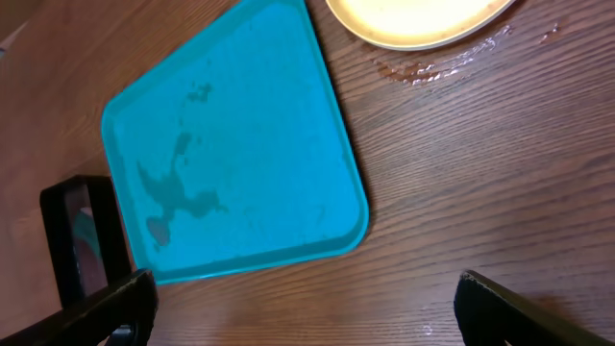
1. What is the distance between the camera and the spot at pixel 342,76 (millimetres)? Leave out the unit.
321
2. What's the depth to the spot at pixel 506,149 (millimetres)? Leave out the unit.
255
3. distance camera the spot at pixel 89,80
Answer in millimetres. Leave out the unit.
555
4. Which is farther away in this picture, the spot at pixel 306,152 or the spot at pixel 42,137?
spot at pixel 42,137
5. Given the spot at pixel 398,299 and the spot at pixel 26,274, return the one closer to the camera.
spot at pixel 398,299
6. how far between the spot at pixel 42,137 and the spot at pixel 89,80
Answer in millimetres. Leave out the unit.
226
